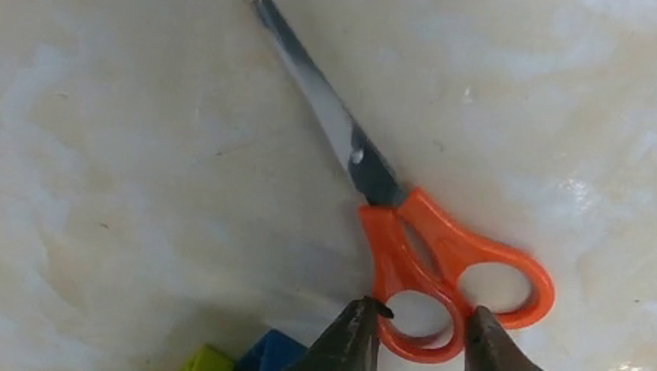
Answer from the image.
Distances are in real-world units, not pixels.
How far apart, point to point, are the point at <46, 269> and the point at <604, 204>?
12.4 cm
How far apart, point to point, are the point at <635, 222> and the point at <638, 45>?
4.0 cm
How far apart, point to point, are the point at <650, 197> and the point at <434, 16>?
5.9 cm
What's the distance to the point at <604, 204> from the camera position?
12.9 cm
